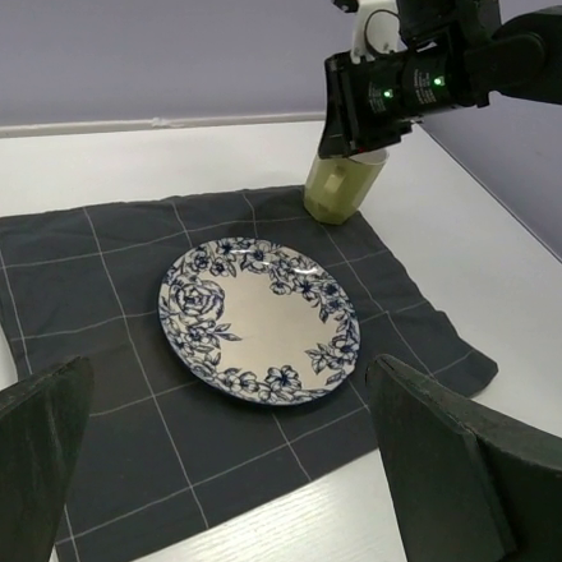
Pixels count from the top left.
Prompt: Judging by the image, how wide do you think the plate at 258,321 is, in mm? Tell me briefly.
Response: Something like 214 millimeters.

